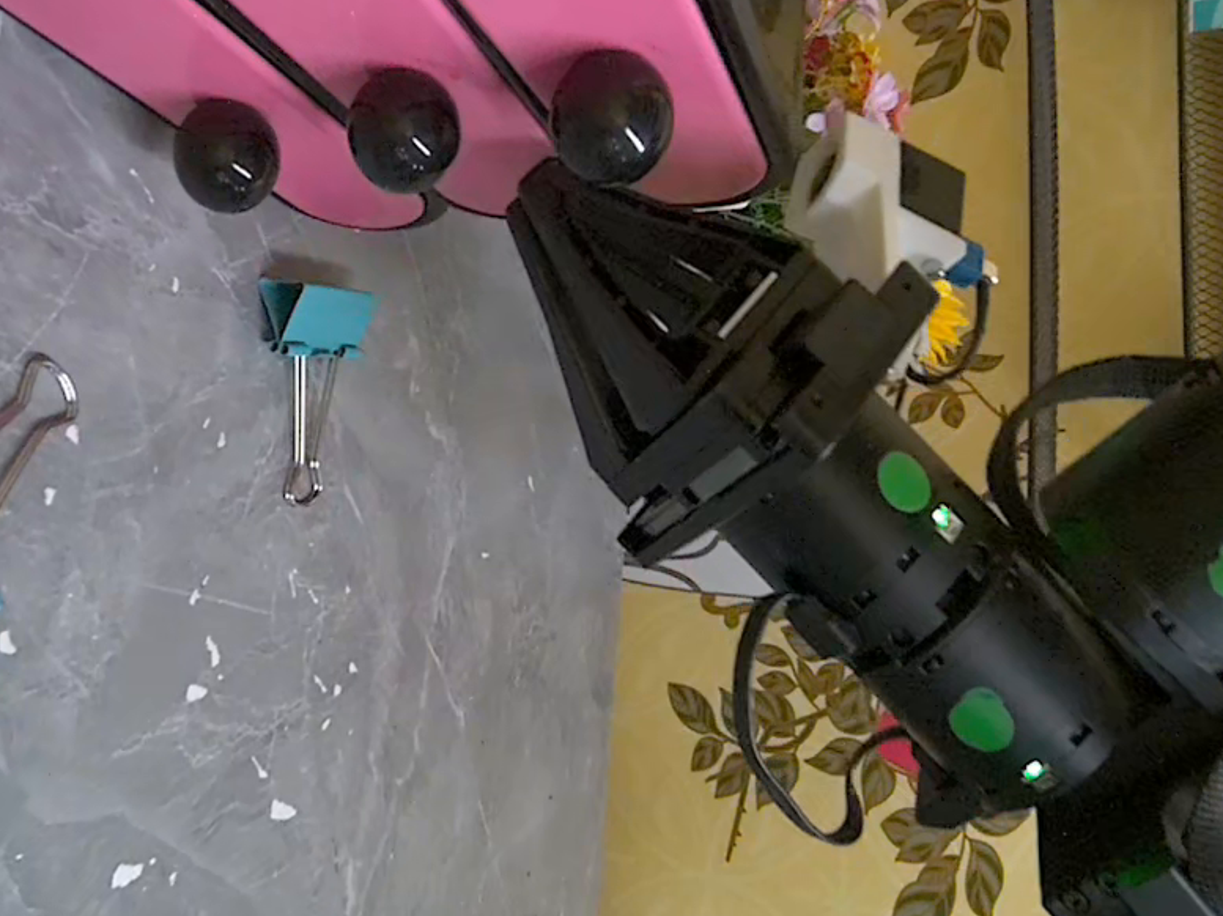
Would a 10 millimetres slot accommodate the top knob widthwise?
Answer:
No
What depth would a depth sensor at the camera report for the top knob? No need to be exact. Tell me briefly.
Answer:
From where the picture was taken, the top knob is about 249 millimetres away.
